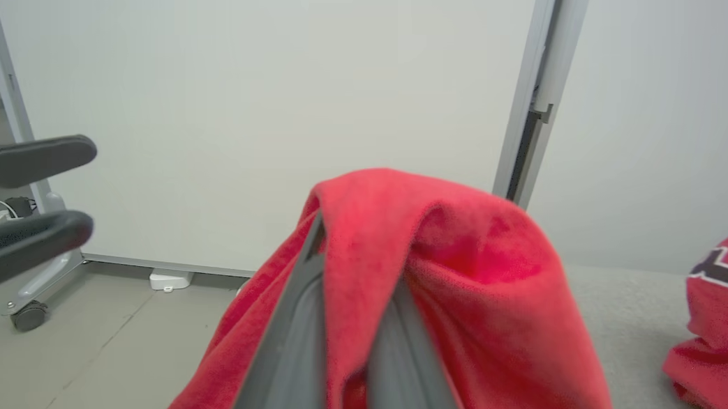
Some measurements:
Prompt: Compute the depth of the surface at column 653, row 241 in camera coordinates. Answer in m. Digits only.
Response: 0.682

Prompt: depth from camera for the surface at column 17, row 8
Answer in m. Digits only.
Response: 0.557

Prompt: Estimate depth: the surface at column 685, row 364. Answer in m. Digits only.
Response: 0.249

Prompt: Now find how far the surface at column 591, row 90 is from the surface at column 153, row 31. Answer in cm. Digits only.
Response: 75.5

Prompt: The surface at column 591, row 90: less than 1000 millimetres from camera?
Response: yes

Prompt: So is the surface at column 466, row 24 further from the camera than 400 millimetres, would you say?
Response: yes

